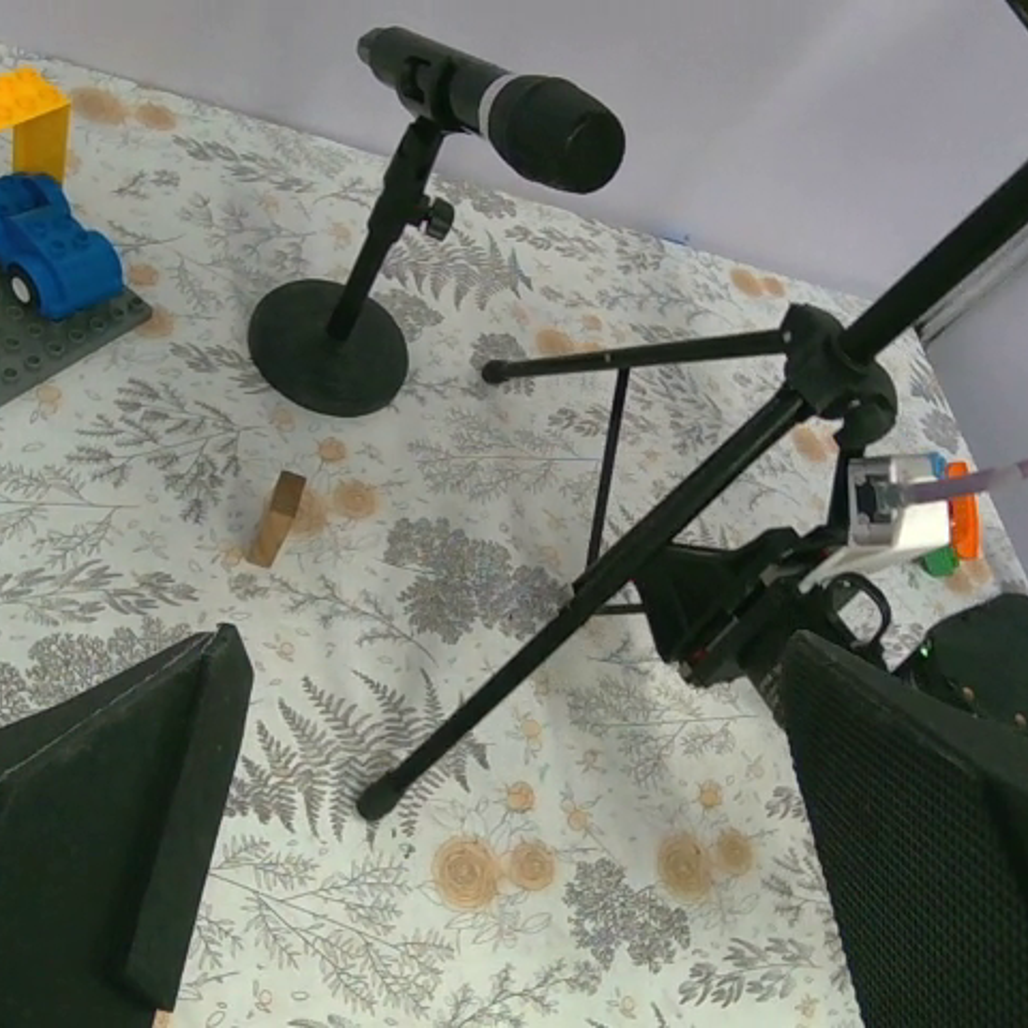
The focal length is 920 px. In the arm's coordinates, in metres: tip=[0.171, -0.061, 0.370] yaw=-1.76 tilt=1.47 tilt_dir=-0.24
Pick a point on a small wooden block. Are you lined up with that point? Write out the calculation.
Small wooden block: at (285, 502)
Spot straight below the gripper: (170, 955)
Offset right in the image: about 0.008 m
Offset up in the image: about 0.220 m
Image right, in the arm's axes = (cos(yaw), sin(yaw)) = (cos(-1.76), sin(-1.76)) = (-0.188, -0.982)
Image up, in the arm's axes = (-sin(yaw), cos(yaw)) = (0.982, -0.188)
Move = offset right * image right + offset up * image up = 0.008 * (-0.188, -0.982) + 0.220 * (0.982, -0.188) = (0.215, -0.049) m
Goal = tip + move = (0.171, -0.061) + (0.215, -0.049) = (0.386, -0.110) m
Length of the move = sqrt(0.215^2 + (-0.049)^2) = 0.221 m
Lined up (within 0.02 m)? 0.221 >= 0.02, so no
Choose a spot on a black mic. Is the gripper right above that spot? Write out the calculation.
Black mic: at (551, 129)
Spot straight below the gripper: (170, 955)
Offset right in the image: about 0.056 m
Offset up in the image: about 0.290 m
Image right, in the arm's axes = (cos(yaw), sin(yaw)) = (cos(-1.76), sin(-1.76)) = (-0.188, -0.982)
Image up, in the arm's axes = (-sin(yaw), cos(yaw)) = (0.982, -0.188)
Move = offset right * image right + offset up * image up = 0.056 * (-0.188, -0.982) + 0.290 * (0.982, -0.188) = (0.274, -0.110) m
Goal = tip + move = (0.171, -0.061) + (0.274, -0.110) = (0.445, -0.171) m
Length of the move = sqrt(0.274^2 + (-0.110)^2) = 0.295 m
Lined up (within 0.02 m)? 0.295 >= 0.02, so no
